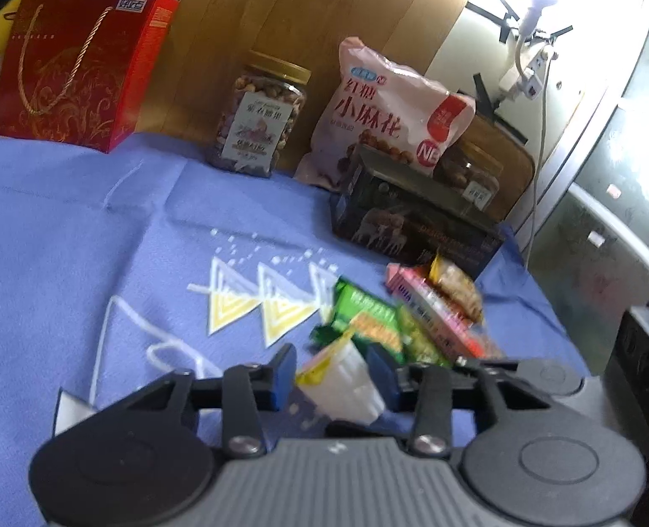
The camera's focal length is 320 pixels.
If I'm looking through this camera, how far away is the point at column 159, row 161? The depth is 0.306 m.
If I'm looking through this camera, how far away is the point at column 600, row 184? The depth is 0.474 m.
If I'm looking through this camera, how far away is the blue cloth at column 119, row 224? The depth is 0.199 m.
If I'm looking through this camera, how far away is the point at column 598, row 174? The depth is 0.478 m.
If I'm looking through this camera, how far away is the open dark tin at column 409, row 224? The depth is 0.335 m.
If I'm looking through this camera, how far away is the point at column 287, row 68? The depth is 0.324 m.
